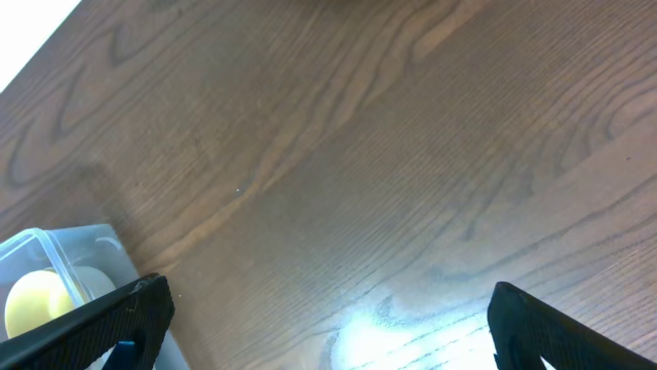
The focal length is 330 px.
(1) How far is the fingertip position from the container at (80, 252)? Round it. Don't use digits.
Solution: forty-one centimetres
